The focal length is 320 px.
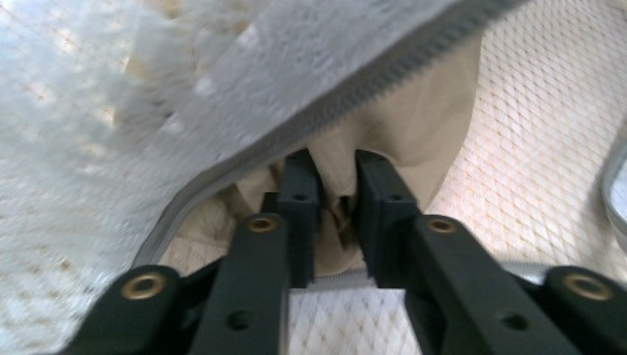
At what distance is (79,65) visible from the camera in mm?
146

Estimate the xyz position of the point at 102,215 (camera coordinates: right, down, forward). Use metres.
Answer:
(-0.080, 0.015, 0.121)

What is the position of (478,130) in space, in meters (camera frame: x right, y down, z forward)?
(0.075, -0.021, 0.143)

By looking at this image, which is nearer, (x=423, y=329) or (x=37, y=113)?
(x=423, y=329)

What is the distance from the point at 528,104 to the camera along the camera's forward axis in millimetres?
154

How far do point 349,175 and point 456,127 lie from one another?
2.13 inches

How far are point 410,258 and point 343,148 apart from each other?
0.112 ft

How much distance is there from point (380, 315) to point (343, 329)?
0.047 feet

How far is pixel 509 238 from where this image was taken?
0.129 metres

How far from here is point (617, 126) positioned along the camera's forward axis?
15.3cm

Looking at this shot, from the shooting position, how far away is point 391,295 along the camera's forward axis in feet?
0.384

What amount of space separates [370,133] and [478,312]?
0.060 m

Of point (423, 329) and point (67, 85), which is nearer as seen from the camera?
point (423, 329)

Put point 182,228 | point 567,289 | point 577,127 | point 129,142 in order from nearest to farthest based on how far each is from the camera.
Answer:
point 567,289 → point 182,228 → point 129,142 → point 577,127

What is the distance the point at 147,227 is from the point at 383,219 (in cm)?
8.3

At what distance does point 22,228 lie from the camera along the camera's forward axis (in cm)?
11.9

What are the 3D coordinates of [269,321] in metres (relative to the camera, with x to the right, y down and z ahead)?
(-0.006, 0.021, 0.047)

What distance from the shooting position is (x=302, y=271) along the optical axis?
81 mm

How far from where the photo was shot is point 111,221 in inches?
4.73

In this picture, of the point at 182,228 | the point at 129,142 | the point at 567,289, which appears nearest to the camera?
the point at 567,289

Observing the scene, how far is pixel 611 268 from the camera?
0.125 m

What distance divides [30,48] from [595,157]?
0.266 meters

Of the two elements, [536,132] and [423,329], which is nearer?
[423,329]
